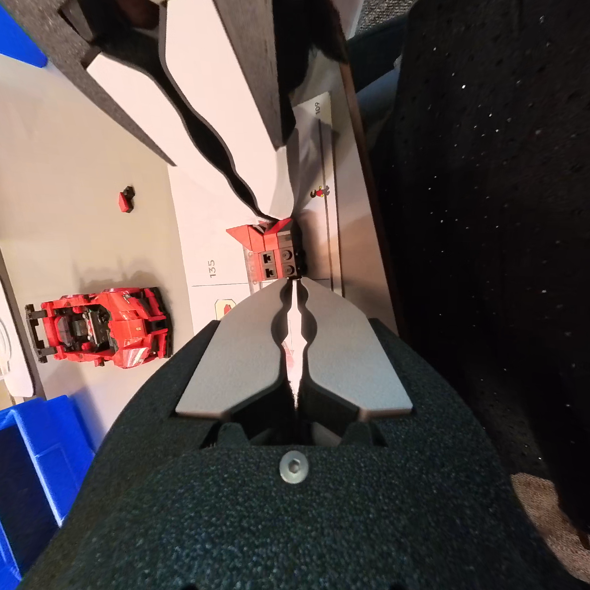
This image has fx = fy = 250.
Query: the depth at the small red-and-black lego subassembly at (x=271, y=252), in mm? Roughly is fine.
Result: 135 mm
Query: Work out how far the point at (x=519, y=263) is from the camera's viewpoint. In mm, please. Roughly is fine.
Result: 96 mm
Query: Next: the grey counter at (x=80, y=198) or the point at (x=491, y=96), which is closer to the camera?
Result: the point at (x=491, y=96)
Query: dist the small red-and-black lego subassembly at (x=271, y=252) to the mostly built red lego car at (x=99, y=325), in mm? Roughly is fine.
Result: 220 mm
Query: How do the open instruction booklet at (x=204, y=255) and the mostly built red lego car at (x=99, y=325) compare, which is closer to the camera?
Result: the open instruction booklet
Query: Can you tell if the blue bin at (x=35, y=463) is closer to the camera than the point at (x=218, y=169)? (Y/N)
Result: N
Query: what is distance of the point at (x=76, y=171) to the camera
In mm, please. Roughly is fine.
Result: 249 mm
